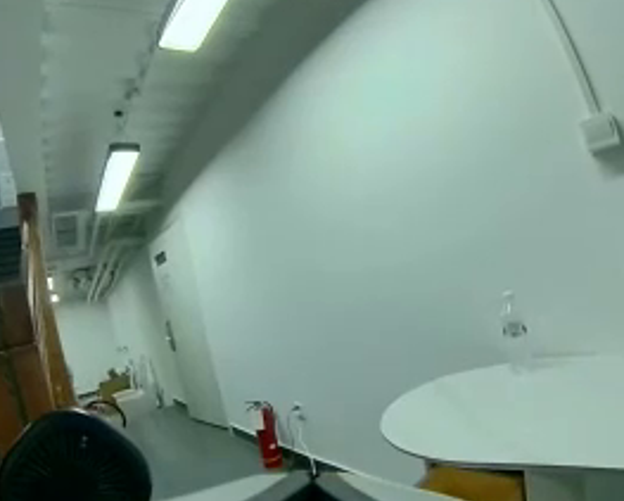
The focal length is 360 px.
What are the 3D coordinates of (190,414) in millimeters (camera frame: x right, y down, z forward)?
(-1312, 1729, 3498)

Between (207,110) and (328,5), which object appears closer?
(328,5)

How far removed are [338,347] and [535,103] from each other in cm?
125.9

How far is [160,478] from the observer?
2.207 meters

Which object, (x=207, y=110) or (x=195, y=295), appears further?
(x=195, y=295)

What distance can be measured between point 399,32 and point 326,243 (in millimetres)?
902

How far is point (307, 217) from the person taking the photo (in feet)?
5.626

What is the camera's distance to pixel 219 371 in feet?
9.180

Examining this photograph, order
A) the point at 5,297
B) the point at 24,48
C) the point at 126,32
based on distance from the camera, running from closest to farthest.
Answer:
1. the point at 5,297
2. the point at 24,48
3. the point at 126,32

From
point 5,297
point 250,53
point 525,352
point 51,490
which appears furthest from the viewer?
point 250,53

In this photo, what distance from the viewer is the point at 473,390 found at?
0.839 m

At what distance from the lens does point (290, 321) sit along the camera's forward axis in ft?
6.300

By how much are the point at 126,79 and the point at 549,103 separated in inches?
81.80

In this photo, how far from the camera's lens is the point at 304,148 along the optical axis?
1.678 meters

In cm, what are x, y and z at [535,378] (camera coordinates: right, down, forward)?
(57.1, 31.4, 79.0)

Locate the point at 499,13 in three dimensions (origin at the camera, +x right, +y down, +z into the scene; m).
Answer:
(0.541, -0.715, 0.914)

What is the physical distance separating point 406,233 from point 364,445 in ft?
3.390

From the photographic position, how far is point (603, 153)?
29.83 inches

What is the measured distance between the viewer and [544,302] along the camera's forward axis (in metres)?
0.911

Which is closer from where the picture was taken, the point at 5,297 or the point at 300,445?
the point at 5,297

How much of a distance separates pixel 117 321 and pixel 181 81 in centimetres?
395.3

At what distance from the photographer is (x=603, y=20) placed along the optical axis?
69.7cm

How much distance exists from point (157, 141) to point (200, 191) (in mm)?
571
